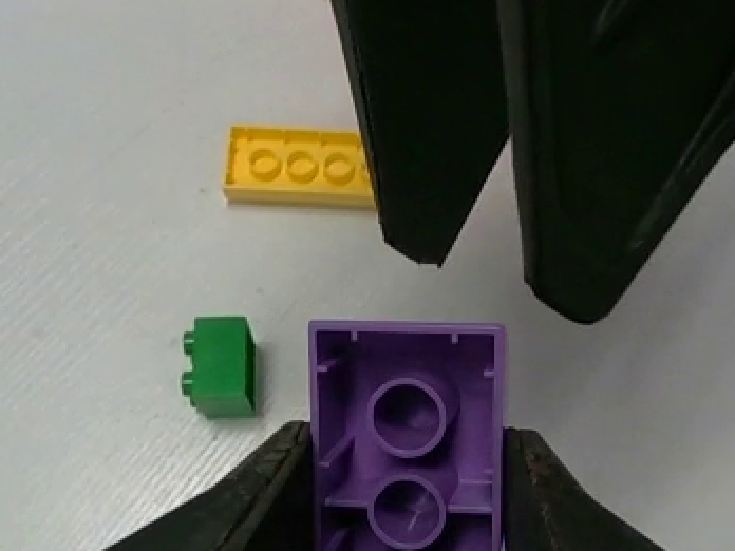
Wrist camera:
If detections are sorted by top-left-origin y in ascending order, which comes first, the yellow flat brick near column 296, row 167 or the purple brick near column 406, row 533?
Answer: the yellow flat brick
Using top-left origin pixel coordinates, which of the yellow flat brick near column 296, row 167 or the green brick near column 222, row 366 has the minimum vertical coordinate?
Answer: the yellow flat brick
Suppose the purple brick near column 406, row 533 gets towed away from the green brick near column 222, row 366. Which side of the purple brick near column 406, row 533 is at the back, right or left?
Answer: left
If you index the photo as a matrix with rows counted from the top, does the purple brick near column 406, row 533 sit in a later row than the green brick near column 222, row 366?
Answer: yes
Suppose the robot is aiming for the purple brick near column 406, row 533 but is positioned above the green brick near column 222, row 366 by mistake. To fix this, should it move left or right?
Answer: right
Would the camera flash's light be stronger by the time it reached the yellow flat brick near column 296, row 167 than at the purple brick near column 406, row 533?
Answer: no
